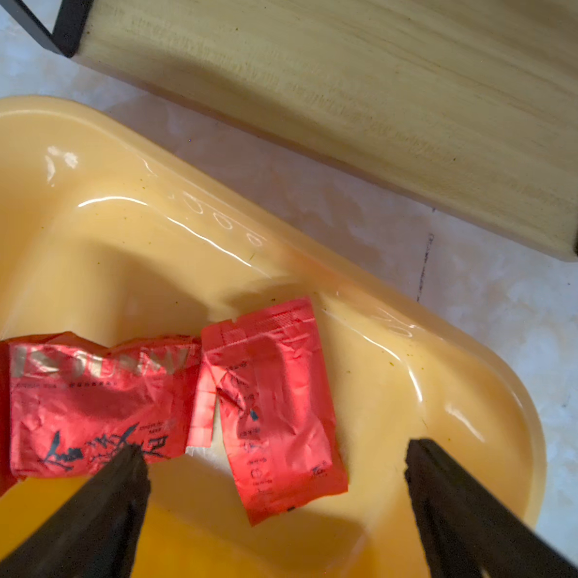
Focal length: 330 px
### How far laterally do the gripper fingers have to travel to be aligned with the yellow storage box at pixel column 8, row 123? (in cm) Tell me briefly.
From here, 9.1 cm to the left.

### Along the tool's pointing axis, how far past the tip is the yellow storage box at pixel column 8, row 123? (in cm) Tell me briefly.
The yellow storage box at pixel column 8, row 123 is 5.8 cm ahead.

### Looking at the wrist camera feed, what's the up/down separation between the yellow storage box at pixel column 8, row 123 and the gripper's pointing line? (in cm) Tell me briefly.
Target offset 8.4 cm up.

